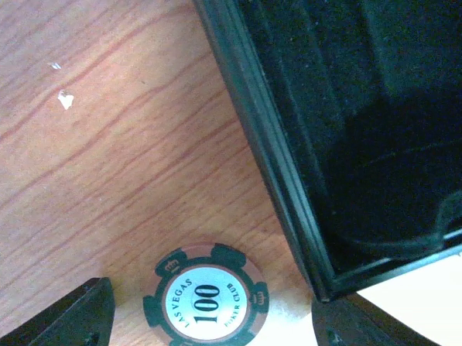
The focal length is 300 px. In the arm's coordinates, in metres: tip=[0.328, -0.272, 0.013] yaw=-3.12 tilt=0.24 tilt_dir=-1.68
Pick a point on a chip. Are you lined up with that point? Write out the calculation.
Chip: at (207, 301)
Going straight down, the gripper lands at: (213, 296)
Error right in the picture ≈ -0.002 m
Error up in the picture ≈ -0.002 m
Picture right, in the arm's axes = (cos(yaw), sin(yaw)) = (cos(-3.12), sin(-3.12)) = (-1.000, -0.022)
Picture up, in the arm's axes = (-sin(yaw), cos(yaw)) = (0.022, -1.000)
Move = error right * picture right + error up * picture up = -0.002 * (-1.000, -0.022) + (-0.002) * (0.022, -1.000) = (0.002, 0.002) m
Target = tip + move = (0.328, -0.272) + (0.002, 0.002) = (0.330, -0.270) m
Distance to move = sqrt(0.002^2 + 0.002^2) = 0.003 m
Lined up (within 0.02 m)? 0.003 < 0.02, so yes
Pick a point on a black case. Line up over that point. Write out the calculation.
Black case: at (346, 88)
Going straight down, the gripper lands at: (213, 296)
Error right in the picture ≈ 0.033 m
Error up in the picture ≈ 0.062 m
Picture right, in the arm's axes = (cos(yaw), sin(yaw)) = (cos(-3.12), sin(-3.12)) = (-1.000, -0.022)
Picture up, in the arm's axes = (-sin(yaw), cos(yaw)) = (0.022, -1.000)
Move = error right * picture right + error up * picture up = 0.033 * (-1.000, -0.022) + 0.062 * (0.022, -1.000) = (-0.032, -0.063) m
Target = tip + move = (0.328, -0.272) + (-0.032, -0.063) = (0.296, -0.335) m
Distance to move = sqrt((-0.032)^2 + (-0.063)^2) = 0.071 m
Already lined up (within 0.02 m)? 0.071 >= 0.02, so no
